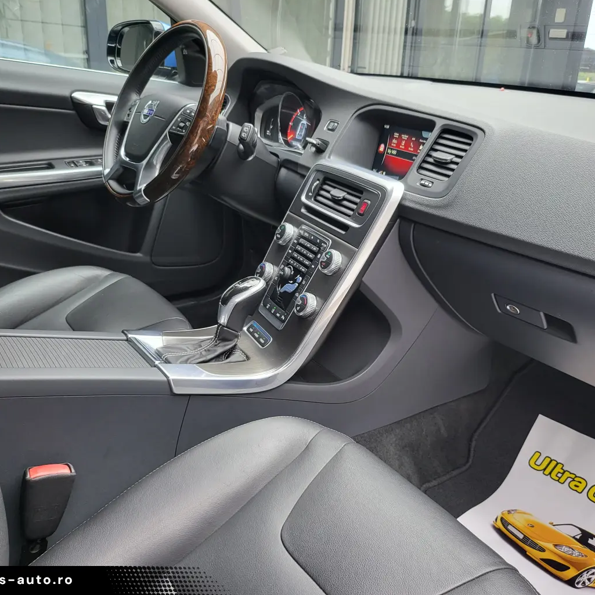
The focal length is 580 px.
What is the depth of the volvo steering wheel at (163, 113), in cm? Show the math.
Edge pixels: (208, 25), (125, 202)
True span ≈ 38.3 cm
Span in pixels = √((208 - 125)² + (202 - 25)²) = 195 px
Depth = focal length · true span / span in pixels = 580 · 38.3 / 195 = 113.9 cm
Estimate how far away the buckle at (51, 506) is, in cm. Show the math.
Edge pixels: (45, 464), (45, 539)
True span ≈ 8.4 cm
Span in pixels = 539 - 464 = 75 px
Depth = focal length · true span / span in pixels = 580 · 8.4 / 75 = 65.0 cm
